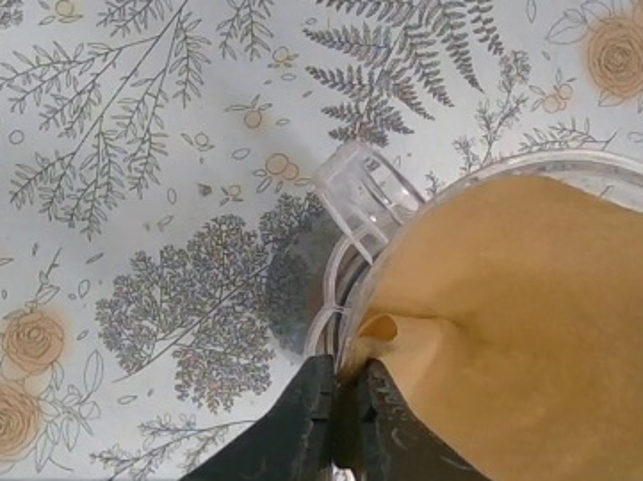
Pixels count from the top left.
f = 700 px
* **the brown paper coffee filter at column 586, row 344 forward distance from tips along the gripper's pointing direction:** 23 mm.
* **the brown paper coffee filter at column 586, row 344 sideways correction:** Right by 62 mm.
